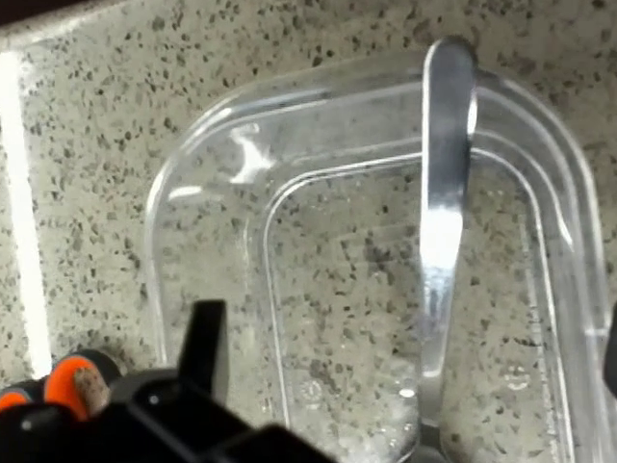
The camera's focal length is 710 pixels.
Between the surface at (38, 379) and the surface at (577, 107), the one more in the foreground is the surface at (577, 107).
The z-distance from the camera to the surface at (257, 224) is 0.266 m.
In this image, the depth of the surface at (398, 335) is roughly 0.247 m.
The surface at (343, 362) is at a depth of 0.255 m.
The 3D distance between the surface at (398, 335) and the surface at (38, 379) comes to 0.158 m.
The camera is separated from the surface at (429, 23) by 0.246 m.
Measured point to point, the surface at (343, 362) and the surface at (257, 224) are 0.060 m apart.
